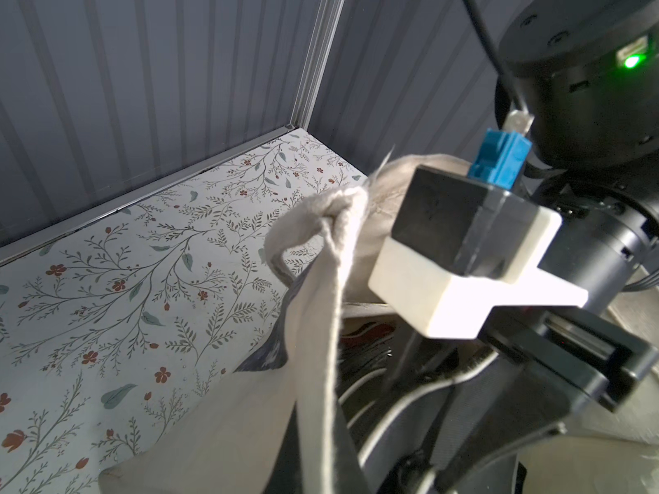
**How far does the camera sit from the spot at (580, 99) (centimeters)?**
11.1 cm.

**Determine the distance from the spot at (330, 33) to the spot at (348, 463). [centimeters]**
75.1 cm.

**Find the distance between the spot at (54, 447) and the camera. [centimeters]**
25.4 cm.

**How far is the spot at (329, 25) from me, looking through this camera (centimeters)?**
61.3 cm.

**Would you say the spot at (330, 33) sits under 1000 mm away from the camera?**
Yes.

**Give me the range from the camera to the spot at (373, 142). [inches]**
28.6 in.

